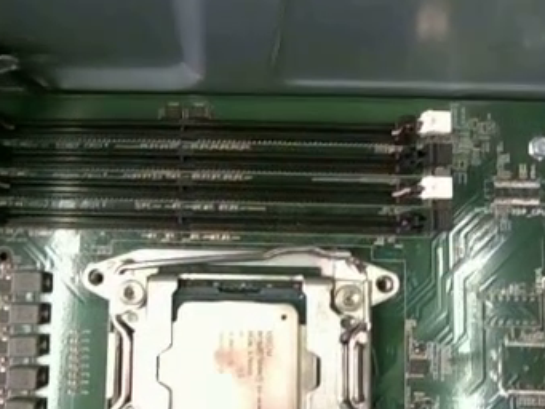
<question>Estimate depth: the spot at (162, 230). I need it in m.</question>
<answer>0.207</answer>
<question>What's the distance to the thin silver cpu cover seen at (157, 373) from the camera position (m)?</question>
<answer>0.195</answer>
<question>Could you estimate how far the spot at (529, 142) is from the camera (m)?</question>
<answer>0.221</answer>
